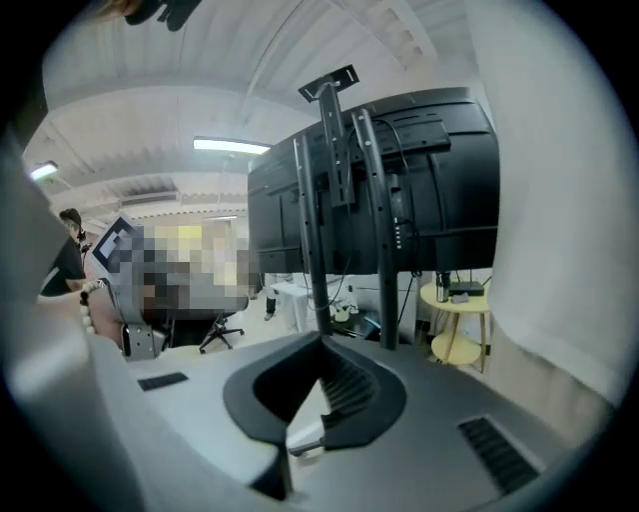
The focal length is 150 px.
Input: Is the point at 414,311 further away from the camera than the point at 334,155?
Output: yes
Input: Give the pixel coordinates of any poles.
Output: 311,220
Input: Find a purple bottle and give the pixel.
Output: This photo doesn't show any purple bottle.
